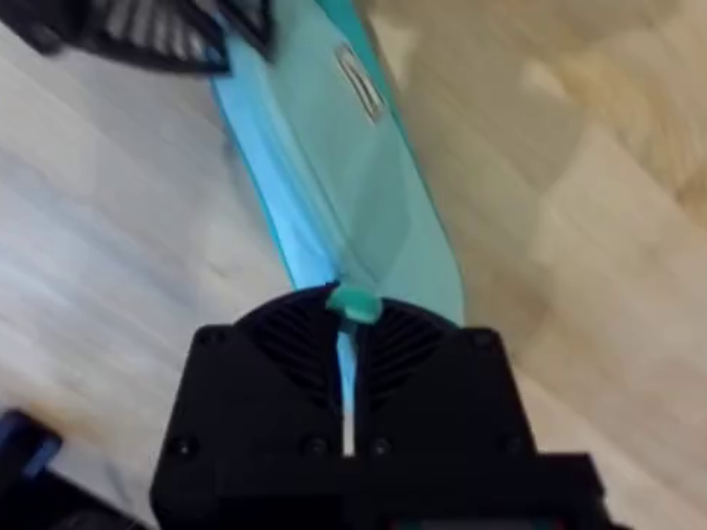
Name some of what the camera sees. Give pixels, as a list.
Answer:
- bag [338,162]

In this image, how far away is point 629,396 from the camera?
36.3 cm

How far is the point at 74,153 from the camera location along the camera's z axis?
0.305 m

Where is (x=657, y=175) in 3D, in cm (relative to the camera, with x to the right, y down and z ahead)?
(16.6, -4.9, 29.7)

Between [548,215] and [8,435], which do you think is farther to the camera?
[8,435]

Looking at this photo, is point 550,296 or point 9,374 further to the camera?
point 9,374

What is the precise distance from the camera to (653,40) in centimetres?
26.8

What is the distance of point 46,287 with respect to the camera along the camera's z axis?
346 mm

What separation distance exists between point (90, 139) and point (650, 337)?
357mm

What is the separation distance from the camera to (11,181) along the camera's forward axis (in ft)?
1.031

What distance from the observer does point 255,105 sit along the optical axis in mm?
198

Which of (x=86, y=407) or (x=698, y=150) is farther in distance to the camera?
(x=86, y=407)

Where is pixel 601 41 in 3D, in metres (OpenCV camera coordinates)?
(0.124, -0.111, 0.269)

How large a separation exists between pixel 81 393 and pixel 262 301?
160 millimetres

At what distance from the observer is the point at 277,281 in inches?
13.21

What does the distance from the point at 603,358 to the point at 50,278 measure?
359 millimetres

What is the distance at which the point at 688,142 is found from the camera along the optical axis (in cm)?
28.8

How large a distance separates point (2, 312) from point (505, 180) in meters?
0.334
